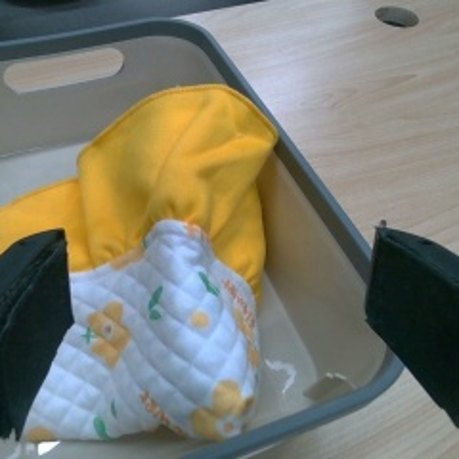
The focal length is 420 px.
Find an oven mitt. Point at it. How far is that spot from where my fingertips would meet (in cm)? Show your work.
Where the fingertips would meet: pixel (211, 257), depth ≈ 11.4 cm
Oven mitt: pixel (153, 211), depth ≈ 18.6 cm
Forward = object depth - fingertip depth = 18.6 - 11.4 = 7.2 cm
Right of the fingertips ≈ -2.0 cm
Down from the fingertips ≈ -1.6 cm
Total distance = √(forward² + right² + down²) = √(7.2² + (-2.0)² + (-1.6)²) = 7.6 cm
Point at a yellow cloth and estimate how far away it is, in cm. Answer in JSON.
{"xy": [171, 163], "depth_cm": 18.5}
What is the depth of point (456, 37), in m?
0.45
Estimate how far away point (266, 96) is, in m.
0.38
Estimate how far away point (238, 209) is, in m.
0.21
